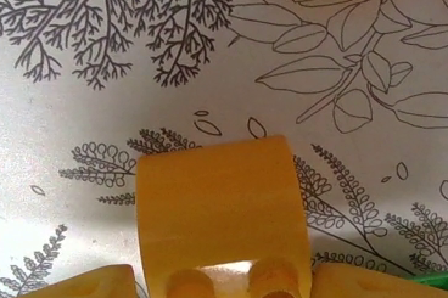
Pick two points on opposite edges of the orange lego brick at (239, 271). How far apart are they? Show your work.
True span ≈ 3.2 cm
Edges: (146, 283), (310, 262)
Apparent span = sqrt((310 - 146)^2 + (283 - 262)^2) = 165 px
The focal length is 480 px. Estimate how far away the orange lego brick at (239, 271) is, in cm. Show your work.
Distance from the camera = focal length * true span / apparent span = 480 * 3.2 / 165 = 9.3 cm
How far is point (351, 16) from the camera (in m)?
0.095
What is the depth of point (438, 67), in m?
0.099
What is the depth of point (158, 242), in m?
0.090
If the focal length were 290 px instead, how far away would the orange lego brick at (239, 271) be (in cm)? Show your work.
Distance from the camera = focal length * true span / apparent span = 290 * 3.2 / 165 = 5.6 cm
